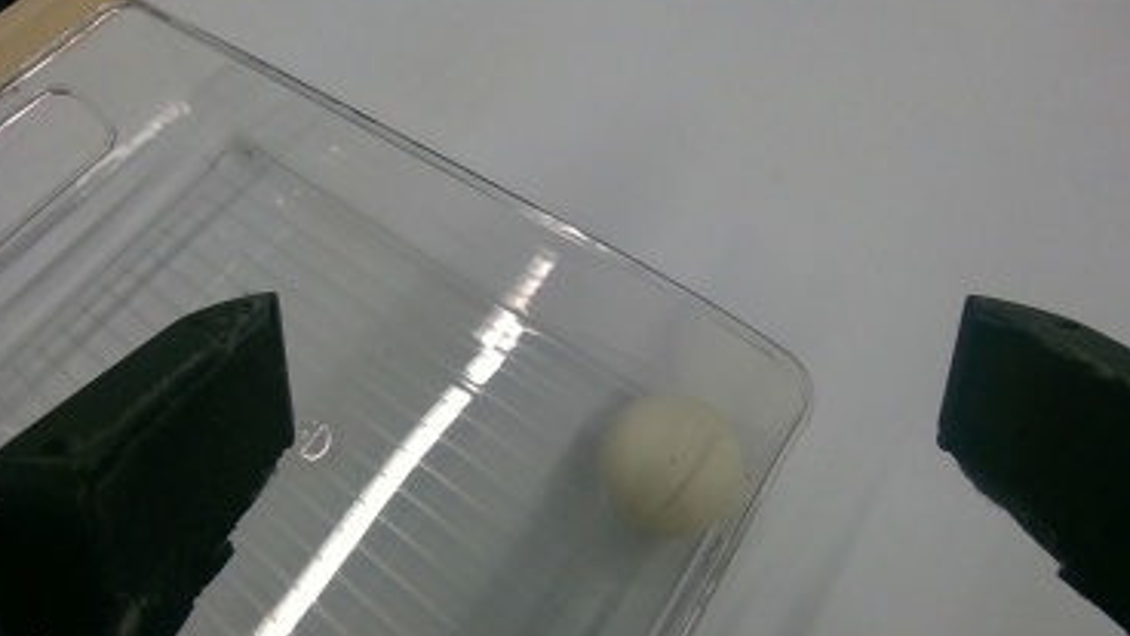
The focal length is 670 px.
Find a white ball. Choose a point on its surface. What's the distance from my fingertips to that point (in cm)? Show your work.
Where the fingertips would meet: at (612, 318), depth ≈ 11.4 cm
White ball: at (670, 450), depth ≈ 17.7 cm
Ahead = object depth − fingertip depth = 17.7 − 11.4 = 6.3 cm
Right of the fingertips ≈ 2.1 cm
Down from the fingertips ≈ 3.9 cm
Distance = √(ahead² + right² + down²) = √(6.3² + 2.1² + 3.9²) = 7.7 cm
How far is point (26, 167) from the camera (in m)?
0.309
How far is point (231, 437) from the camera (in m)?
0.073
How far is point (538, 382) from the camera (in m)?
0.237
